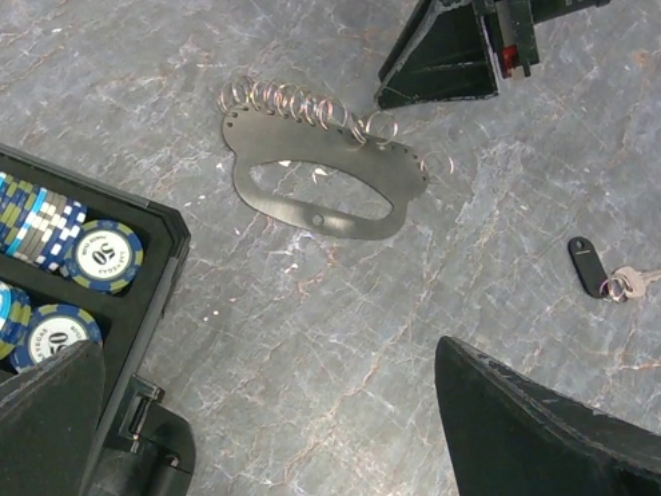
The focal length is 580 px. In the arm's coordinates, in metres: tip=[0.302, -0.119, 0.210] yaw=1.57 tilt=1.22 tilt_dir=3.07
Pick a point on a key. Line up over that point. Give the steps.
Key: at (636, 280)
Going straight down, the gripper lands at: (207, 421)
Offset right in the picture ≈ 0.317 m
Offset up in the picture ≈ 0.106 m
Picture right, in the arm's axes = (cos(yaw), sin(yaw)) = (cos(1.57), sin(1.57)) = (0.001, 1.000)
Picture up, in the arm's axes = (-sin(yaw), cos(yaw)) = (-1.000, 0.001)
Move = offset right × picture right + offset up × picture up = 0.317 × (0.001, 1.000) + 0.106 × (-1.000, 0.001) = (-0.106, 0.317) m
Target = tip + move = (0.302, -0.119) + (-0.106, 0.317) = (0.196, 0.198) m
Length of the move = √((-0.106)² + 0.317²) = 0.334 m
Lined up before moving (within 0.02 m)? 0.334 ≥ 0.02, so no
